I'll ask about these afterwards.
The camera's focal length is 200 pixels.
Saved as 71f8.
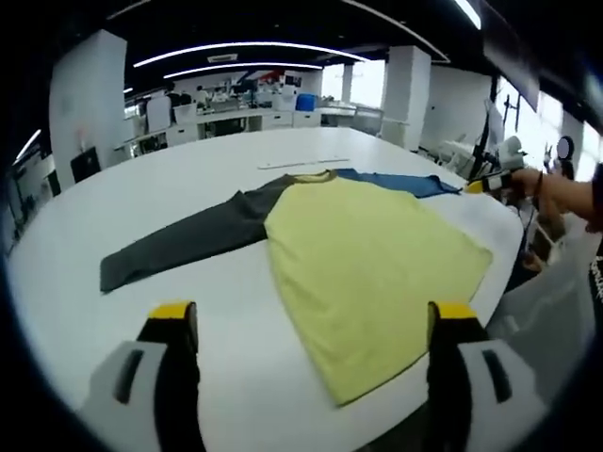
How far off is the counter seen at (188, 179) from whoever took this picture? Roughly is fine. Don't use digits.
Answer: four hundred sixty-nine millimetres
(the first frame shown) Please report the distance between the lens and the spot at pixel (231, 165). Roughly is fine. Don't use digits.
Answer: five hundred fifty-three millimetres
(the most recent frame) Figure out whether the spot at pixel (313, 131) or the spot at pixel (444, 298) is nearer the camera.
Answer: the spot at pixel (444, 298)
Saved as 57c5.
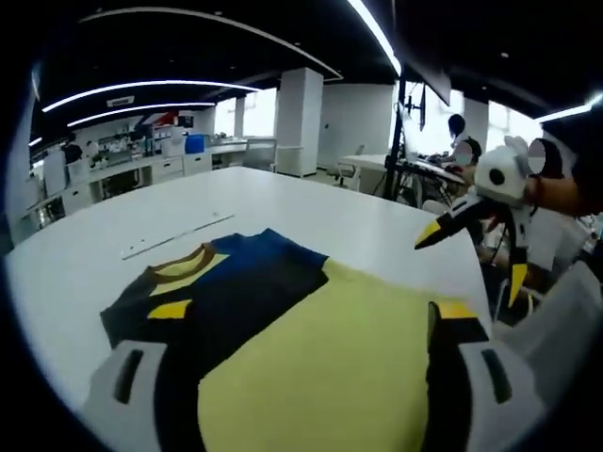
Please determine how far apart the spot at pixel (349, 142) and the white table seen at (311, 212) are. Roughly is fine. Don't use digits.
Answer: four thousand seven hundred eighty-two millimetres
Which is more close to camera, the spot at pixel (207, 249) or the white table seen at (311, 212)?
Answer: the spot at pixel (207, 249)
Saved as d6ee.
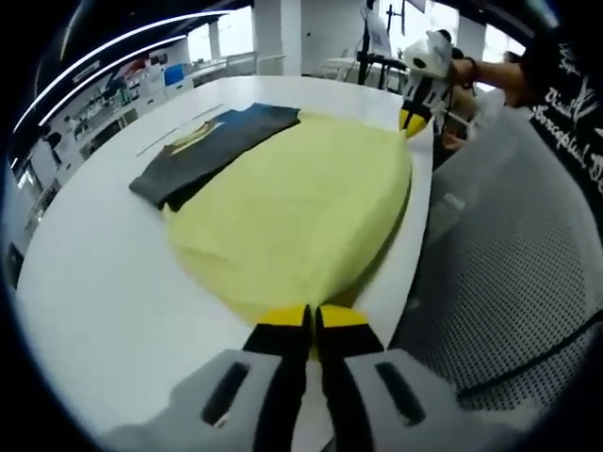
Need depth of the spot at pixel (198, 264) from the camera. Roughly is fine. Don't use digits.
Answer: one hundred fifty-seven millimetres
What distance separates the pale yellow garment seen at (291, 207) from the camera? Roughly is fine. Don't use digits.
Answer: one hundred ninety-four millimetres
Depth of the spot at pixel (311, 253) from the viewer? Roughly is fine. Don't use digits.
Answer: one hundred fifty-five millimetres
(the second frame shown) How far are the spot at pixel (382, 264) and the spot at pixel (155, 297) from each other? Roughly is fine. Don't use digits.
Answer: three hundred sixty millimetres
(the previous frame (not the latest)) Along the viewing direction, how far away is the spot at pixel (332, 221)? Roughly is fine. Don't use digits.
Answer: four hundred seventy-seven millimetres
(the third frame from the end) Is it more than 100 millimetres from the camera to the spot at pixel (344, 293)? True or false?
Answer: true
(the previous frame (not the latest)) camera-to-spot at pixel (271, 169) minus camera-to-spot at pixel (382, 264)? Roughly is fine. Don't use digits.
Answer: two thousand one hundred seventy-eight millimetres
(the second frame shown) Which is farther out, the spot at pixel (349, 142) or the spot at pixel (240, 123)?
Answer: the spot at pixel (240, 123)
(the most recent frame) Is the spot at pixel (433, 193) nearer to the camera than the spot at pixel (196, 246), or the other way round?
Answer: the spot at pixel (196, 246)
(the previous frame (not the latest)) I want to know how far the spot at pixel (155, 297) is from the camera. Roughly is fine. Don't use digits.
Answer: one hundred ninety-two millimetres
